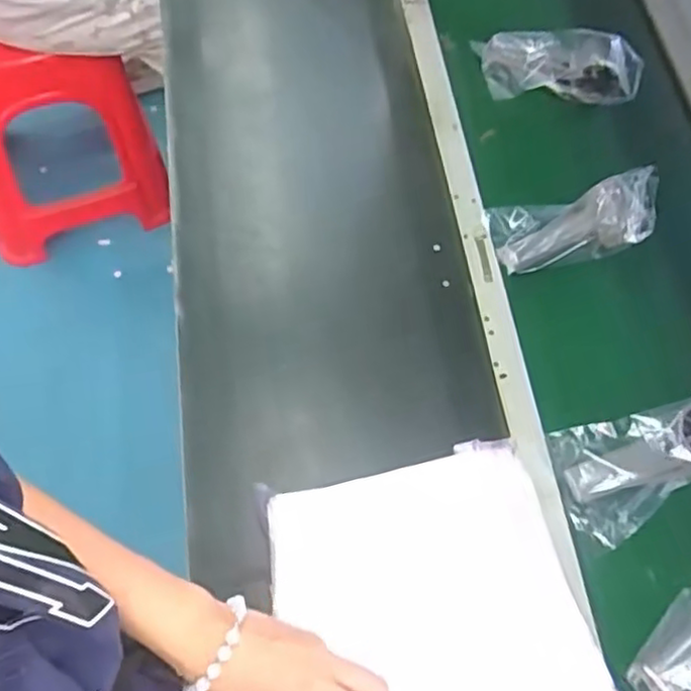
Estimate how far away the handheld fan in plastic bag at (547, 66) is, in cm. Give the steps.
Opposite edges: (474, 52), (642, 60)
Physical span ≈ 20.2 cm
Span in pixels = √((642 − 474)² + (60 − 52)²) = 168 px
Focal length ≈ 690 px
Depth = focal length × physical span ÷ span in pixels = 690 × 20.2 ÷ 168 = 83.0 cm
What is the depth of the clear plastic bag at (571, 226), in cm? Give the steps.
Opposite edges: (494, 247), (656, 202)
Physical span ≈ 17.8 cm
Span in pixels = √((656 − 494)² + (247 − 202)²) = 168 px
Depth = focal length × physical span ÷ span in pixels = 690 × 17.8 ÷ 168 = 73.1 cm
